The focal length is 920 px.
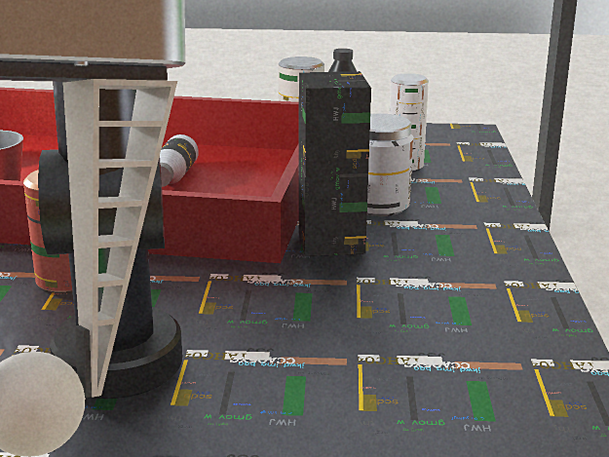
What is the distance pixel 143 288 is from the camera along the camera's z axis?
80.0 centimetres

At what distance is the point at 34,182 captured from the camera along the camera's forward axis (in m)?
0.935

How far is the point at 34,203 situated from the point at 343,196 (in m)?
0.334

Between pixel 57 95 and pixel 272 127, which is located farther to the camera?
pixel 272 127

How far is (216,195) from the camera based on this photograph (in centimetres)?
103.3

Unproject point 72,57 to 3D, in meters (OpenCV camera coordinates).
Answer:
(-0.083, -0.061, 0.328)

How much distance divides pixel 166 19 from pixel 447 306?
0.660 metres

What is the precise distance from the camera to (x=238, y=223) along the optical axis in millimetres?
1034

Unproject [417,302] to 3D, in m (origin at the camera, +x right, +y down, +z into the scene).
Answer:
(0.118, 0.077, 0.962)

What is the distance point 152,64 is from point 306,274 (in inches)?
26.70

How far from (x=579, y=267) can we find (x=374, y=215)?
5.459 ft

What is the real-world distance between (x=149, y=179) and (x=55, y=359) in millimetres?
78

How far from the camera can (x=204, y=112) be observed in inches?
55.13

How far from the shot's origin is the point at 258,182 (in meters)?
1.273

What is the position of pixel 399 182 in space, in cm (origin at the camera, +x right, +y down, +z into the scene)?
(12.0, -5.8, 115.6)

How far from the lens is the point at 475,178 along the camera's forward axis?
1.301 meters

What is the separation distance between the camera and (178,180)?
1.259 m

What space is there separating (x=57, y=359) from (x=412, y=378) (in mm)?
518

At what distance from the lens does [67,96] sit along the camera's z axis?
36.6 centimetres
